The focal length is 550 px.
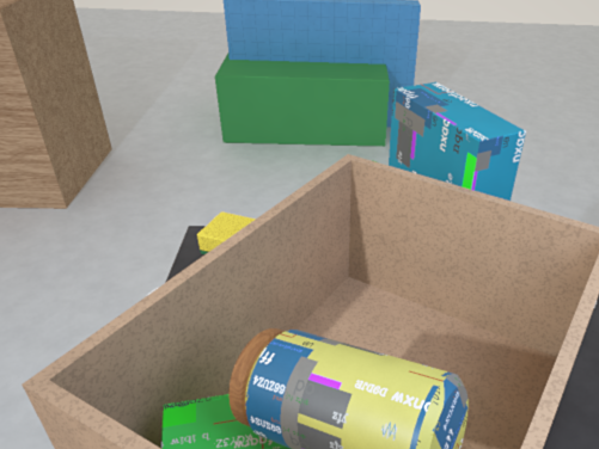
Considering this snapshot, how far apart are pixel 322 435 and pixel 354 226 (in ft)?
1.190

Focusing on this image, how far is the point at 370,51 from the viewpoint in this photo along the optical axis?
2.545 m

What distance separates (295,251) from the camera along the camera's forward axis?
58.1 cm

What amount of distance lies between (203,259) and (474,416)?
0.989 feet

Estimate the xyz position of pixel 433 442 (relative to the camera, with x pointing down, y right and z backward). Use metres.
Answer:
(0.125, 0.076, -0.300)

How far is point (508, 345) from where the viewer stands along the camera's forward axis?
0.596 metres

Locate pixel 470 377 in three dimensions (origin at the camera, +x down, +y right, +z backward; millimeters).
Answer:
(163, 182, -560)

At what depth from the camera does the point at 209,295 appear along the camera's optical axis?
0.482 meters

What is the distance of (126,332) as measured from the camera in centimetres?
41.3

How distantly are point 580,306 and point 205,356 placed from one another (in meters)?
0.323

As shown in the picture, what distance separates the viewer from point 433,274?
2.061 feet

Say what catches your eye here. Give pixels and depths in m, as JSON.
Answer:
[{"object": "jar", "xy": [352, 408], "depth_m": 0.322}]

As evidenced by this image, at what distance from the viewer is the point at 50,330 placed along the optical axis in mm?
1595

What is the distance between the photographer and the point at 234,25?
99.96 inches
